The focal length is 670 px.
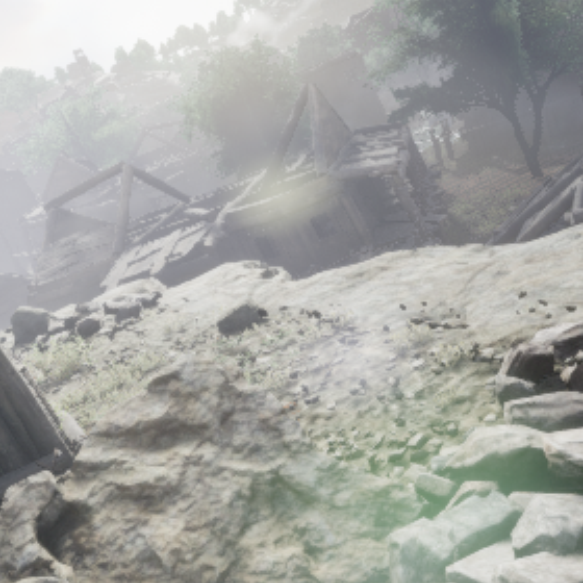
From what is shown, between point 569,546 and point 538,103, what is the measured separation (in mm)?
34698

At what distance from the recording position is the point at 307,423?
7.05m

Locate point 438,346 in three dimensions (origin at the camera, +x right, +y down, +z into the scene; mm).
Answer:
(1646, 603, 7425)

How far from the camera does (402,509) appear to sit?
182 inches

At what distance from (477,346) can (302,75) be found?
4120 centimetres

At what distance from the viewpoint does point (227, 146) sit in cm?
4038

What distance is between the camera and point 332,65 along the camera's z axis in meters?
45.7

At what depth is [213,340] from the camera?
10865 millimetres

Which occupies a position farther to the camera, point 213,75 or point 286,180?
point 213,75

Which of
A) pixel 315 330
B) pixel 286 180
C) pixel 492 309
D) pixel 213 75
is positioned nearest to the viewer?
pixel 492 309

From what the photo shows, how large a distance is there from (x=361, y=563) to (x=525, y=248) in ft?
20.3

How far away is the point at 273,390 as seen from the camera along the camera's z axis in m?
8.13

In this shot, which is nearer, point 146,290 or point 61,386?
point 61,386

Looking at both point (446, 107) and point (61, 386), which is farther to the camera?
point (446, 107)

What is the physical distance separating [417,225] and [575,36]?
59.7ft

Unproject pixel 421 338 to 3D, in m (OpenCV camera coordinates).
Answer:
(1.52, 0.53, 7.71)

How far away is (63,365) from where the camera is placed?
12246 millimetres

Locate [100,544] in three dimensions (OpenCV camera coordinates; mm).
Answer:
(-1420, 1884, 5120)

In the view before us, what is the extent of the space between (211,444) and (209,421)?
202mm

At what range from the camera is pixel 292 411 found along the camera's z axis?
7.44m

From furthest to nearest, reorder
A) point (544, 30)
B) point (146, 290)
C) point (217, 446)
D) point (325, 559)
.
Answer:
point (544, 30) → point (146, 290) → point (217, 446) → point (325, 559)

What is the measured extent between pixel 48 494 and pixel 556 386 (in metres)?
4.35

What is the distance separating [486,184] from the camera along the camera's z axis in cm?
3793
